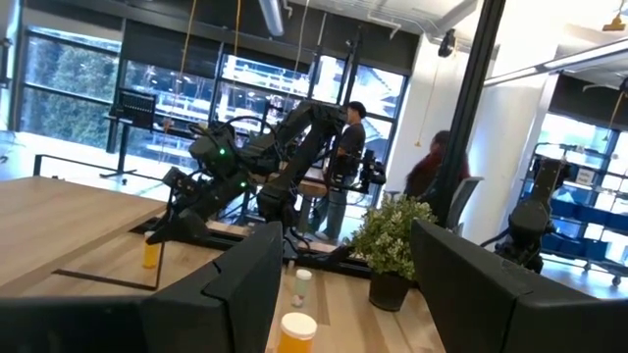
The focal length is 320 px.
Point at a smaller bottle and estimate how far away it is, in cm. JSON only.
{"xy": [304, 275], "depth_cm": 55.6}
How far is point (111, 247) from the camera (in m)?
0.611
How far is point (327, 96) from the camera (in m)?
3.906
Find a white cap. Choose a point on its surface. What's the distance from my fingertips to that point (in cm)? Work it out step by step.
Where the fingertips would meet: at (346, 235), depth: about 11.0 cm
White cap: at (299, 327), depth: about 39.0 cm
Ahead = object depth - fingertip depth = 39.0 - 11.0 = 28.0 cm
Right of the fingertips: about -3.2 cm
Down from the fingertips: about 16.3 cm
Total distance = sqrt(ahead^2 + right^2 + down^2) = sqrt(28.0^2 + (-3.2)^2 + 16.3^2) = 32.6 cm
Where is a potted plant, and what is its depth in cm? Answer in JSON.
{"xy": [380, 241], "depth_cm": 55.7}
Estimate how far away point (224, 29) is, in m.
3.781
